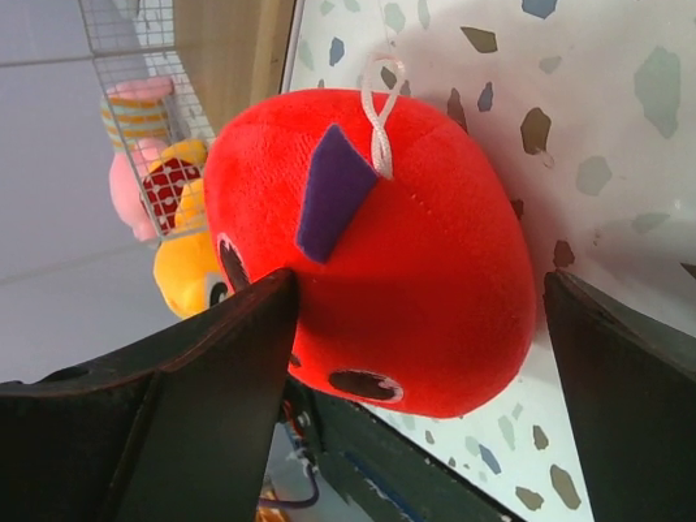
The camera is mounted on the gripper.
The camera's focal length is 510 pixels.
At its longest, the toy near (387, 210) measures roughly 11.6 cm.
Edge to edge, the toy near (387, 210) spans 6.9 cm.
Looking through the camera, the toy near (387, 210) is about 13.5 cm away.
